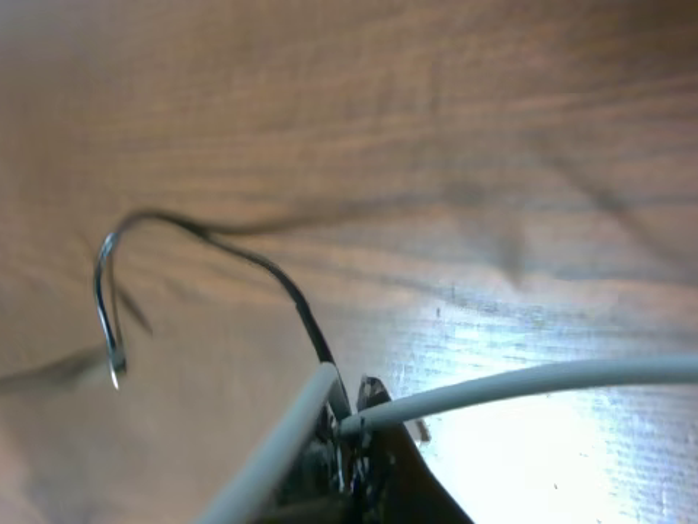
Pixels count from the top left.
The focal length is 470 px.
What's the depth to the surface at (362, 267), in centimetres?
22.3cm

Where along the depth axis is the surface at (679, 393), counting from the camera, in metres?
0.172m

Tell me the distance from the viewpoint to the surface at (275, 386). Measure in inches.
10.5in

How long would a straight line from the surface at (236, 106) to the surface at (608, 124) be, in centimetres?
16.8cm

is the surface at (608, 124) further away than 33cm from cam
no

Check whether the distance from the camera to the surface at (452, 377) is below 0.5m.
yes

